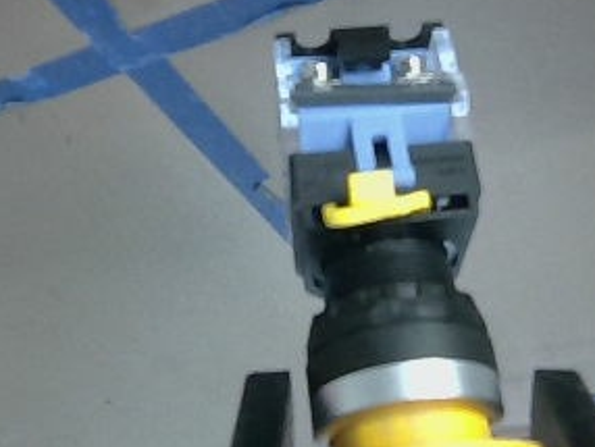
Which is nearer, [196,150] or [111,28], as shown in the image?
[111,28]

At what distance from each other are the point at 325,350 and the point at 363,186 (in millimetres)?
25

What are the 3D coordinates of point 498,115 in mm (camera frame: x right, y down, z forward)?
(46, -25, 222)

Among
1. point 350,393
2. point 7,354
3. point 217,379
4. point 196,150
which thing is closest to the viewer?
point 350,393

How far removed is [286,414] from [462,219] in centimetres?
3.9

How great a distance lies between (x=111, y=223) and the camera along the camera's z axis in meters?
0.256

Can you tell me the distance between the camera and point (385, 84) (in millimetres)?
153

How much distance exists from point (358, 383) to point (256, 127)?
10.3 centimetres

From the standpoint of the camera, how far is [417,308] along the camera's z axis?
0.137 metres

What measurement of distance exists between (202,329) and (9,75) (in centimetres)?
12.5

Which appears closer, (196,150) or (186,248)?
(196,150)

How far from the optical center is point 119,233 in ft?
0.852

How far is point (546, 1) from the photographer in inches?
7.56

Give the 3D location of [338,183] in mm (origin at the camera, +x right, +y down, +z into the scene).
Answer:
(6, -6, 145)

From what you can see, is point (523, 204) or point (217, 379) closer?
point (523, 204)

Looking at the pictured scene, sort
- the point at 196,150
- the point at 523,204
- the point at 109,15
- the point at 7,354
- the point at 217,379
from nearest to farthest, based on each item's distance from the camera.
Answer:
the point at 109,15 → the point at 196,150 → the point at 523,204 → the point at 7,354 → the point at 217,379

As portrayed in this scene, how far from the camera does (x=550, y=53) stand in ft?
0.672

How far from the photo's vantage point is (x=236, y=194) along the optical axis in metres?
0.246

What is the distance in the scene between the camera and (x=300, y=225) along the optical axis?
0.479 ft

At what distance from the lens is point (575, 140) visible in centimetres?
23.2

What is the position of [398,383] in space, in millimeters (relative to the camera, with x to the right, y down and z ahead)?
(14, 21, 131)

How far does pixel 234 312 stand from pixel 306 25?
125mm

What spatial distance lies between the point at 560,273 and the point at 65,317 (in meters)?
0.149
